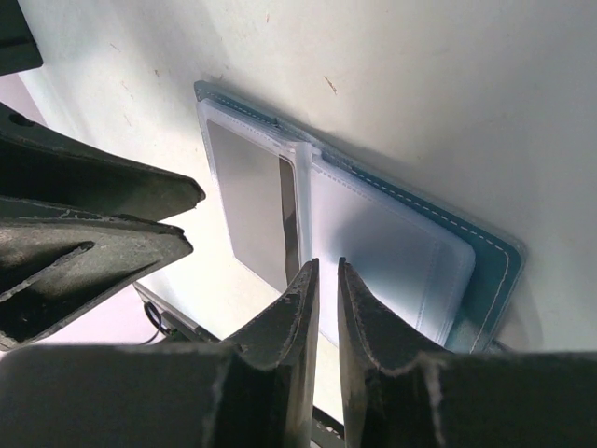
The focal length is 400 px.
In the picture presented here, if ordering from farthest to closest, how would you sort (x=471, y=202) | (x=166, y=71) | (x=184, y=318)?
(x=184, y=318)
(x=166, y=71)
(x=471, y=202)

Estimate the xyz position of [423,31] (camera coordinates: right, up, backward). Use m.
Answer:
(0.030, 0.046, -0.094)

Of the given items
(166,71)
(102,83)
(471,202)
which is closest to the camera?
(471,202)

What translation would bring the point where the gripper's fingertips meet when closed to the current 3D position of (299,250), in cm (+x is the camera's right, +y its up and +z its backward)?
(-1.0, 0.5, -2.5)

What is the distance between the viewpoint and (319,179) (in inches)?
5.63

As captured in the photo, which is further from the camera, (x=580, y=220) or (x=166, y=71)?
(x=166, y=71)

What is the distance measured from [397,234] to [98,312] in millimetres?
827

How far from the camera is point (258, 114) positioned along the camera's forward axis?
0.17m

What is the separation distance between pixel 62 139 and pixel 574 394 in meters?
0.20

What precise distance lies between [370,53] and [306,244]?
0.08 m

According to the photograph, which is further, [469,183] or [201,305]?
[201,305]

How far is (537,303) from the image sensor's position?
10.2 cm

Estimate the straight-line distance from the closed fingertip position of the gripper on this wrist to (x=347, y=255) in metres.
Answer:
0.009

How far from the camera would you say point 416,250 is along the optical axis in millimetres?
121

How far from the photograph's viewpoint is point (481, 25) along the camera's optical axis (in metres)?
0.08

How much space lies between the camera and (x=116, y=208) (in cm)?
19.8

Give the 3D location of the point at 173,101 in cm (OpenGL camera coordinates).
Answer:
(-7.1, 7.0, -23.6)

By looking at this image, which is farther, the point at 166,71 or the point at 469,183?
the point at 166,71

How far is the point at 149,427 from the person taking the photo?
30 millimetres

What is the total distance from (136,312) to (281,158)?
2.639 ft

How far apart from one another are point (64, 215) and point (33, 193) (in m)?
0.05

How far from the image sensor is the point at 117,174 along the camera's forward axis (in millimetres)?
185

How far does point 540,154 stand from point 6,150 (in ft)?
0.65

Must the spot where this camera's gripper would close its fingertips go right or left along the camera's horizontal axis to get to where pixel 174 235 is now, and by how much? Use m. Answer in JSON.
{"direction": "left", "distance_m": 0.060}

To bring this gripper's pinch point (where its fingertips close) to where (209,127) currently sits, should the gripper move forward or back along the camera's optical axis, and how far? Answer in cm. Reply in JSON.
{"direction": "forward", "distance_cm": 4.2}

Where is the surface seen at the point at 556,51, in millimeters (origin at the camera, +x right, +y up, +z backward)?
(50, 33, -73)

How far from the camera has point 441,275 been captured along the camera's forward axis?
0.12 m
